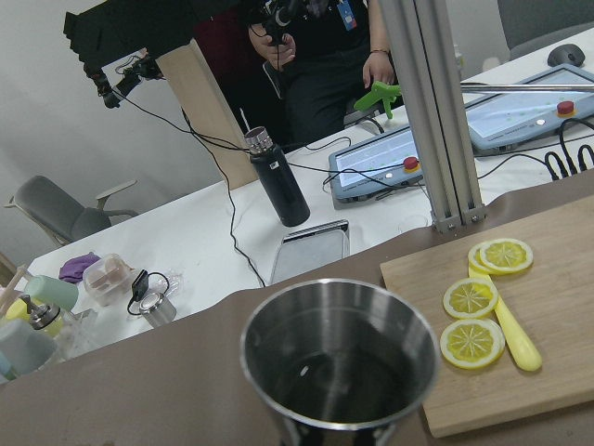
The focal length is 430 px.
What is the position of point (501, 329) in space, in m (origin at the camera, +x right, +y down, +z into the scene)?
(0.206, 0.105, 0.436)

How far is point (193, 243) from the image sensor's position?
3.545 ft

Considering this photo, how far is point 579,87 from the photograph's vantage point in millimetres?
877

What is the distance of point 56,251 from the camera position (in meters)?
1.394

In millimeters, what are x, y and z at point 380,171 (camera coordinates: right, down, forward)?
(181, -118, 938)

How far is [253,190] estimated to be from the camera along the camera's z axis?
1.184 metres

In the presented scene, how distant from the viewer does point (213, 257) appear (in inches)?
39.17

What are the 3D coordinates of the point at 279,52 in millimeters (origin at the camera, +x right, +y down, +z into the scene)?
(-49, -484, 1208)

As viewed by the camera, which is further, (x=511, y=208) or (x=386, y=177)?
(x=386, y=177)

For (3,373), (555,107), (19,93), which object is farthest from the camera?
(19,93)

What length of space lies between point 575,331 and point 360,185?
0.571m

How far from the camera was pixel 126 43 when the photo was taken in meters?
1.007

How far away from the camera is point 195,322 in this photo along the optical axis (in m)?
0.664

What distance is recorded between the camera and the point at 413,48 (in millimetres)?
466

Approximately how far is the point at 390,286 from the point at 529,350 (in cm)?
17.7

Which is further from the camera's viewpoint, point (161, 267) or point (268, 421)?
point (161, 267)

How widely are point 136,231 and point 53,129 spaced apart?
4.787 ft

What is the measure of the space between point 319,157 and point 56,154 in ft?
6.153

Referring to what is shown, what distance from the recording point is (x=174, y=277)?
993mm

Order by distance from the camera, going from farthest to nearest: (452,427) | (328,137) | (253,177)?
(328,137) → (253,177) → (452,427)

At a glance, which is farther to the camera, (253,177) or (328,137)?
(328,137)

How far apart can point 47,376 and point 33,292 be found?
0.706 ft

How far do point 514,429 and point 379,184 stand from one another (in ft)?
1.946
